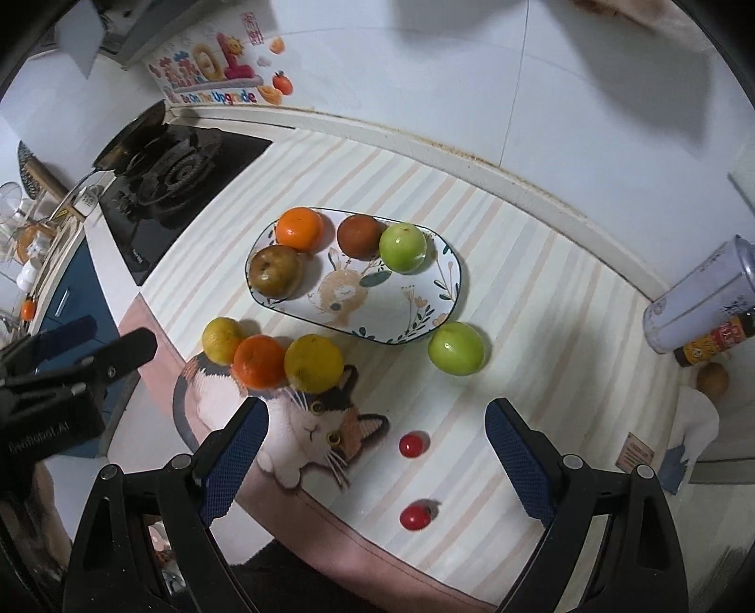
Suppose the wrist-camera picture is spun 180 degrees. Of the brown apple seen at <276, 269> or the yellow fruit seen at <313, 362>, which ends up closer to the image's bottom? Answer: the brown apple
Once the picture is rotated 180 degrees, which would have the smaller top-origin y pixel value, the green apple seen at <402, 243> or the yellow fruit seen at <313, 362>? Answer: the yellow fruit
Which direction would be a mistaken instruction for sliding from the brown apple seen at <276, 269> over to the green apple seen at <402, 243> in this image, left or right? Answer: left
